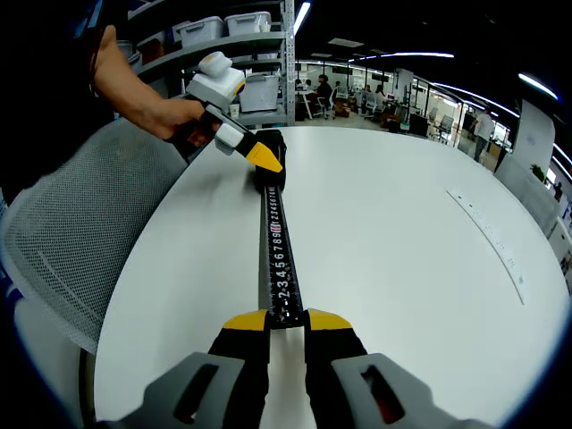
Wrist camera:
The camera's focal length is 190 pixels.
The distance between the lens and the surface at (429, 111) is 375.2 centimetres.
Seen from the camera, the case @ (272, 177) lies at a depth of 26.7 centimetres.
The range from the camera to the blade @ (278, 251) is 16.2 centimetres.
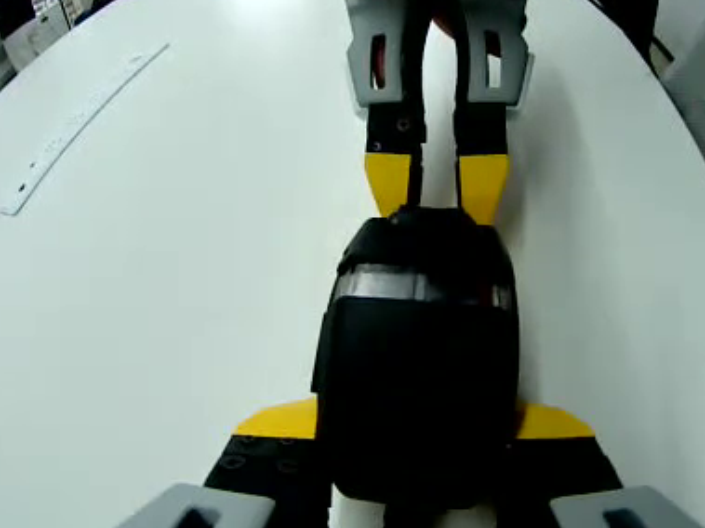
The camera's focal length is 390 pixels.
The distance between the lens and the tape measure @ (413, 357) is 8.1 centimetres.
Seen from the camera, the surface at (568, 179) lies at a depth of 20.6 centimetres.
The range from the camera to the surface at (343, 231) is 20.6 centimetres.
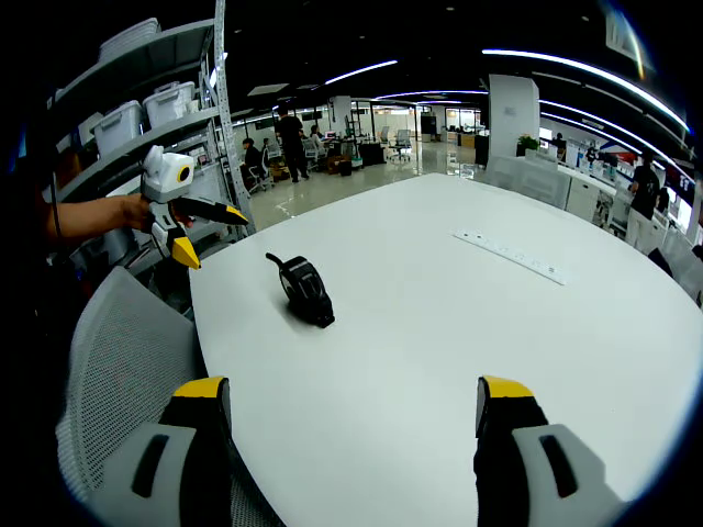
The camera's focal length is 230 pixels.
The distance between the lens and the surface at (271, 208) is 330.9 centimetres.
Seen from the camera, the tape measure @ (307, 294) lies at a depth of 32.5 centimetres.
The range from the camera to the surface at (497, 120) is 334.0 centimetres.
